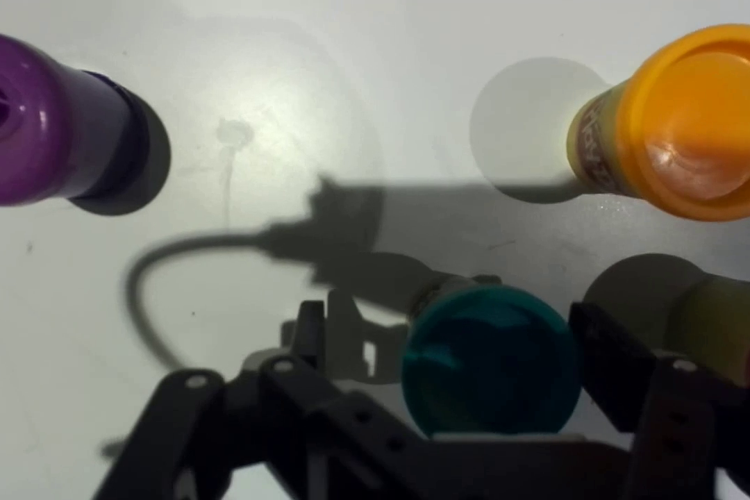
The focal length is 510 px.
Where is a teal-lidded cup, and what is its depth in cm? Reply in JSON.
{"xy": [491, 355], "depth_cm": 14.7}
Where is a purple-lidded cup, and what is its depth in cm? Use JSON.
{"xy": [28, 129], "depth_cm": 13.0}
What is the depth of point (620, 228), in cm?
19.1
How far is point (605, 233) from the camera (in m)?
0.191
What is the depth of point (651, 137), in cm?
13.6
